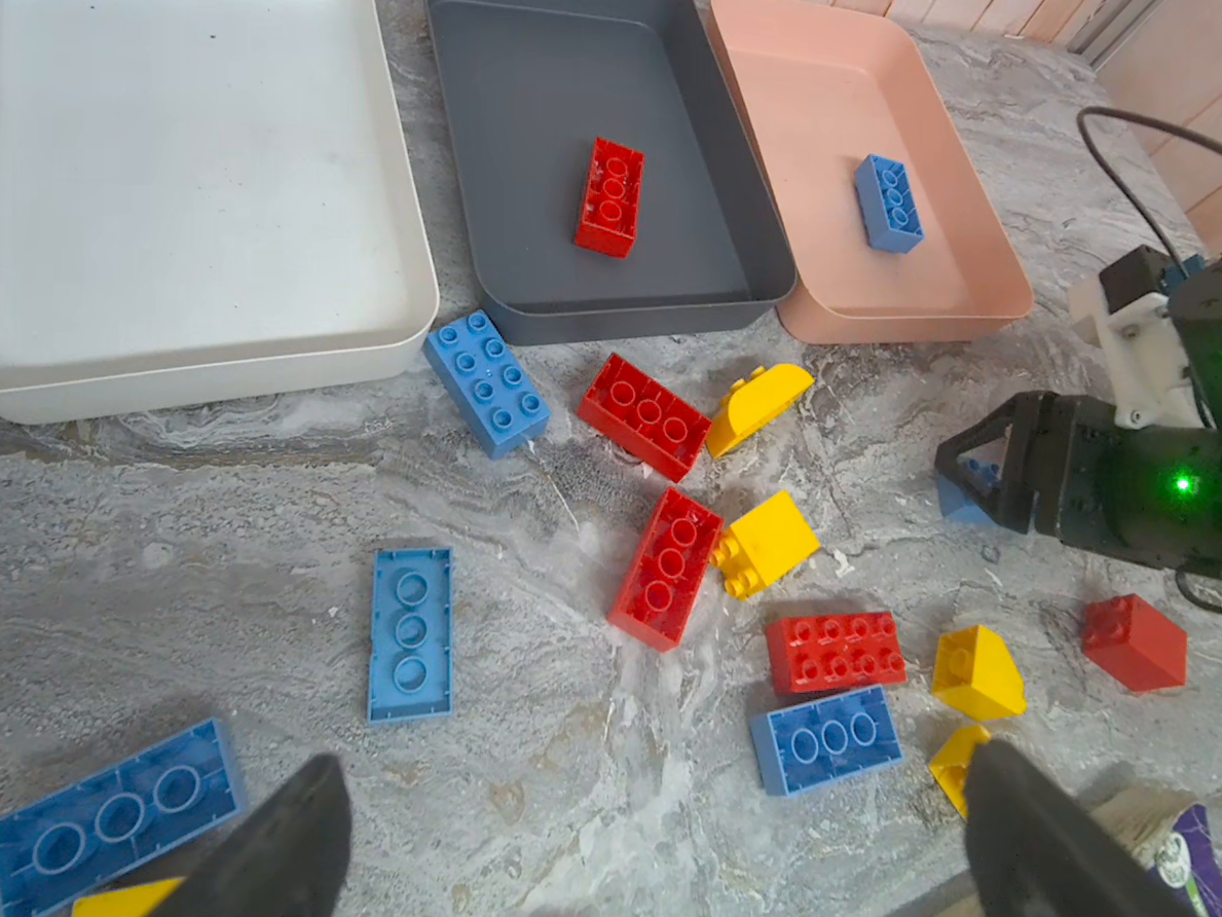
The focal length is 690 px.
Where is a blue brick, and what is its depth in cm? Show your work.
Location: (154, 802)
Endpoints: (86, 778), (131, 867)
Apparent size = √((131 - 86)² + (867 - 778)²) = 100 px
Real size ≈ 3.1 cm
Distance = focal length · real size / apparent size = 690 · 3.1 / 100 = 21.4 cm
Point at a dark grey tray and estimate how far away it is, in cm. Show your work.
Location: (571, 48)
Endpoints: (456, 152), (733, 102)
Apparent size = √((733 - 456)² + (152 - 102)²) = 281 px
Real size ≈ 18.3 cm
Distance = focal length · real size / apparent size = 690 · 18.3 / 281 = 44.9 cm
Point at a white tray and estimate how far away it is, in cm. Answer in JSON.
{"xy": [168, 228], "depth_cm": 33.4}
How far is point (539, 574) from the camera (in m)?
0.32
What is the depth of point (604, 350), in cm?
38.9
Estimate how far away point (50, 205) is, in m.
0.32
